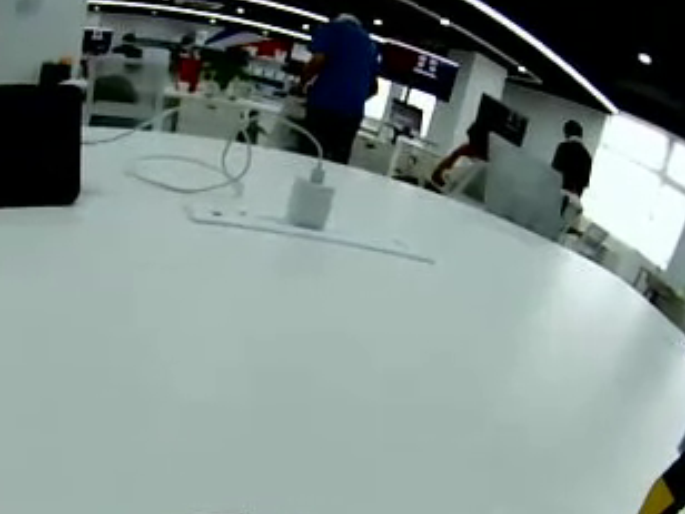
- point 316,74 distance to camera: 316cm.
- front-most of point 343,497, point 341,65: Point 343,497.
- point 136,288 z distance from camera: 30cm.
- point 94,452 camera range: 16cm.
